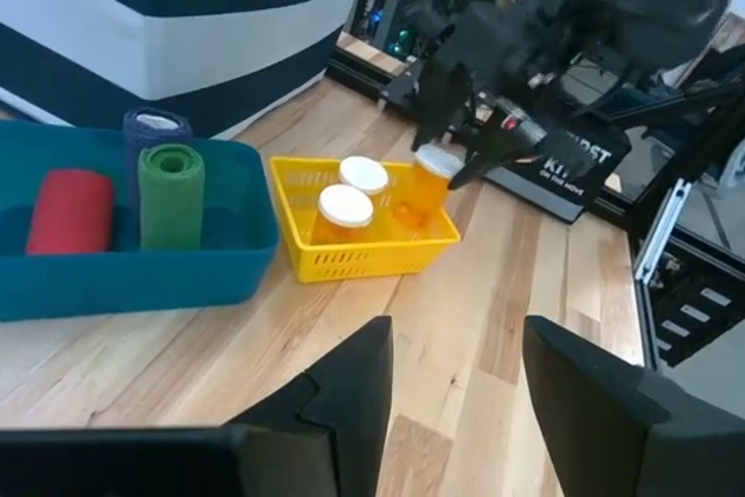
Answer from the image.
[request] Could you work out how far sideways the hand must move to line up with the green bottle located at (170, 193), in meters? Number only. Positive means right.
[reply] -0.166
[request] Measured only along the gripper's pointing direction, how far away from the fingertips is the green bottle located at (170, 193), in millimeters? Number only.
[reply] 171
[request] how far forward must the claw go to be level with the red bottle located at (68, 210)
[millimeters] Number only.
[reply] 195
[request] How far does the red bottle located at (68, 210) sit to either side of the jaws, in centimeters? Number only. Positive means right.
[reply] -25.2
